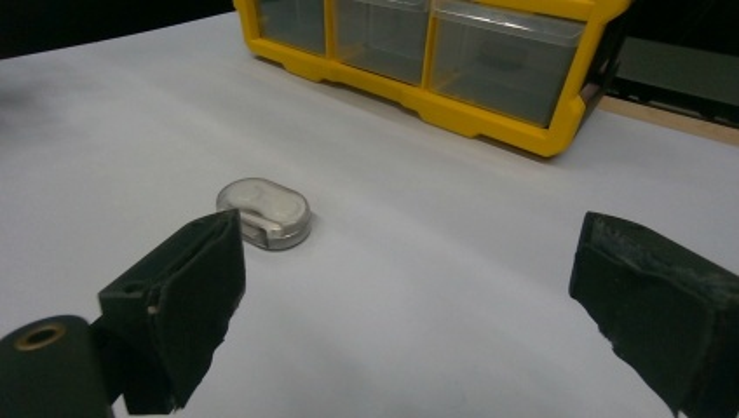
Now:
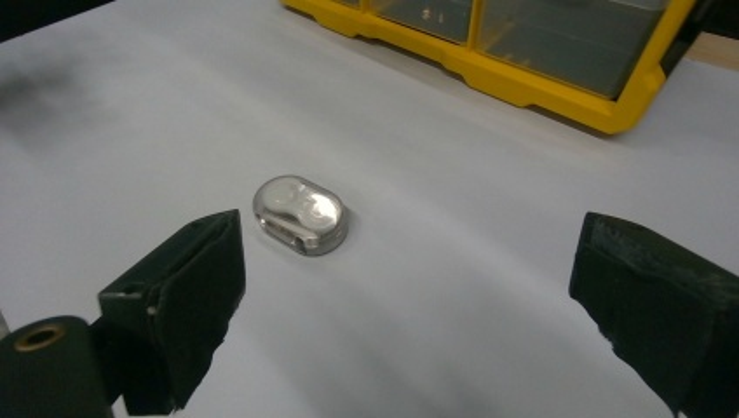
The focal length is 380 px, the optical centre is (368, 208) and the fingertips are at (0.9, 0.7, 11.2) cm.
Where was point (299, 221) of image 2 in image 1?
[263, 215]
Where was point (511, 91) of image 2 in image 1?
[461, 123]
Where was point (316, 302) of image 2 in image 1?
[278, 292]
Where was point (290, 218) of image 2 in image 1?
[254, 213]
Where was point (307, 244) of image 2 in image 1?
[270, 236]
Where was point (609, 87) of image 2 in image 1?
[541, 118]
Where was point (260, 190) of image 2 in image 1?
[224, 190]
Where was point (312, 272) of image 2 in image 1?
[275, 265]
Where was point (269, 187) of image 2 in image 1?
[233, 187]
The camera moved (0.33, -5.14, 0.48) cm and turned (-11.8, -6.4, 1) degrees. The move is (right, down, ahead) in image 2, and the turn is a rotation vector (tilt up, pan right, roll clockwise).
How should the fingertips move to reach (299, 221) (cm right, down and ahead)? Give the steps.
Match in image 1: (263, 215)
Lens distortion: small
Without the rotation = (263, 215) rotated by (11.8, 6.4, -1) degrees = (306, 138)
Parallax in y = 138 − 221 = -83 px
Pixels from centre = 138 − 208 = -70 px
Depth = (focal length × move down − pixels from centre × move ahead) ÷ parallax = (380 × (-5.14) − (-70) × 0.48) ÷ (-83) = (-1953.2 − (-33.6)) ÷ (-83) = -1919.6 ÷ (-83) = 23.1 cm
Right of the camera = (x − centre x) × depth ÷ focal length = (299 − 368) × 23.1 ÷ 380 = -4.2 cm
Down from the camera = (y − centre y) × depth ÷ focal length = (221 − 208) × 23.1 ÷ 380 = 0.8 cm
Offset = (right, down, depth) − fingertips = (-4.2, 0.8, 23.1) − (0.9, 0.7, 11.2) = (-5.1, 0.1, 11.9) cm
Between the fingers? no
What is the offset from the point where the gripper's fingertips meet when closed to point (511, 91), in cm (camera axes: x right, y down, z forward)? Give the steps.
Match in image 1: (461, 123)
Lens distortion: small
Without the rotation = (461, 123) rotated by (11.8, 6.4, -1) degrees = (514, 28)
Parallax in y = 28 − 91 = -63 px
Pixels from centre = 28 − 208 = -180 px
Depth = (focal length × move down − pixels from centre × move ahead) ÷ parallax = (380 × (-5.14) − (-180) × 0.48) ÷ (-63) = (-1953.2 − (-86.4)) ÷ (-63) = -1866.8 ÷ (-63) = 29.6 cm
Right of the camera = (x − centre x) × depth ÷ focal length = (511 − 368) × 29.6 ÷ 380 = 11.1 cm
Down from the camera = (y − centre y) × depth ÷ focal length = (91 − 208) × 29.6 ÷ 380 = -9.1 cm
Offset = (right, down, depth) − fingertips = (11.1, -9.1, 29.6) − (0.9, 0.7, 11.2) = (10.2, -9.8, 18.4) cm
Between the fingers? no
